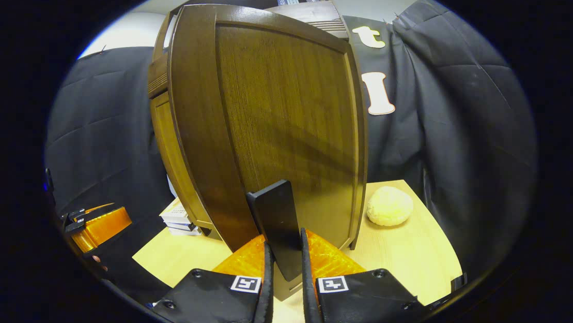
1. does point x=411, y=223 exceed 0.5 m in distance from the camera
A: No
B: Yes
A
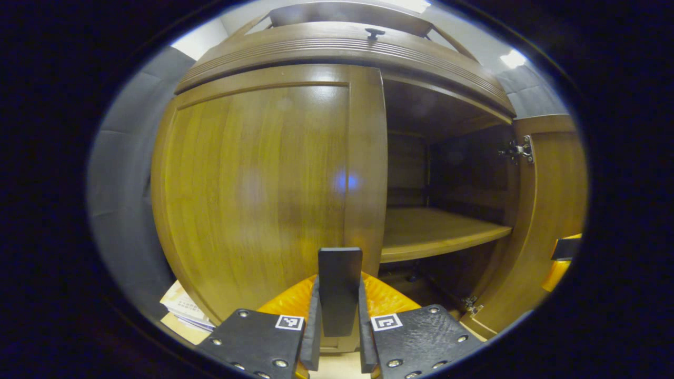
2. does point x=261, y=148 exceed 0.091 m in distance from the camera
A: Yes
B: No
A
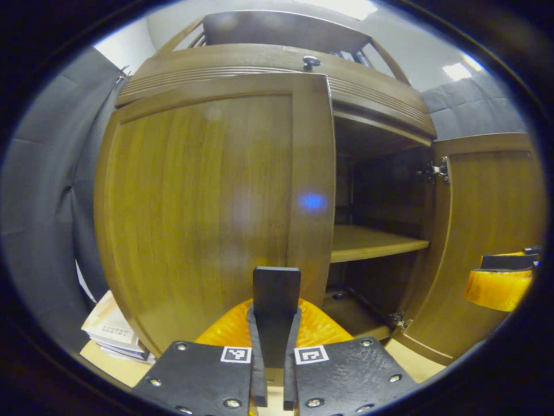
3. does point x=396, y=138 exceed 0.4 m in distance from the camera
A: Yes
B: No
B
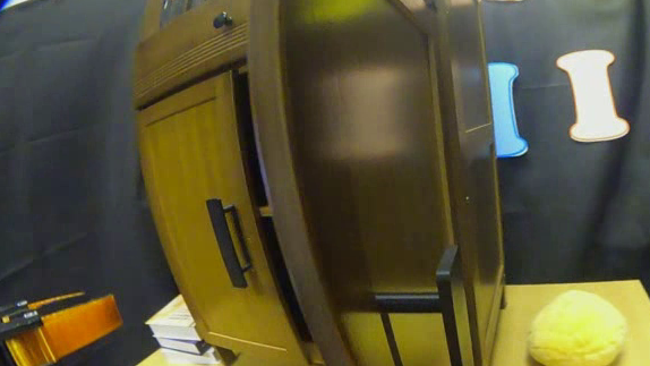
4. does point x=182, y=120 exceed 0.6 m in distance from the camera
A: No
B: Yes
A
